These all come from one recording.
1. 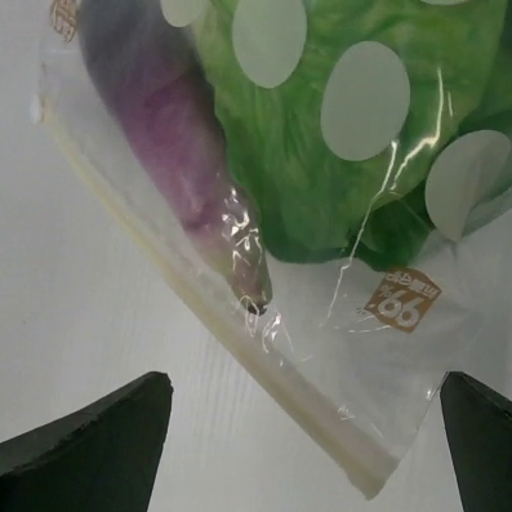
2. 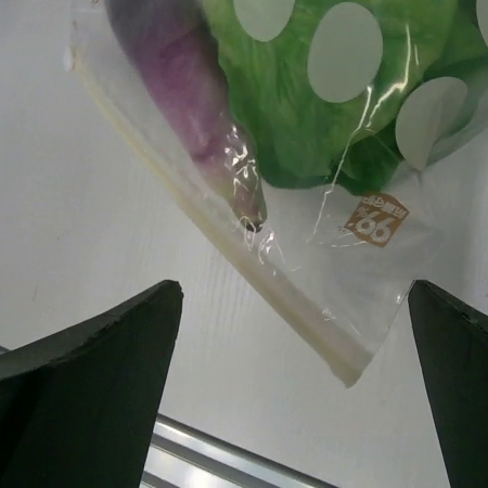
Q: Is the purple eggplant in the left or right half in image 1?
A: Left
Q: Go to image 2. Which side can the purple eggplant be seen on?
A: Left
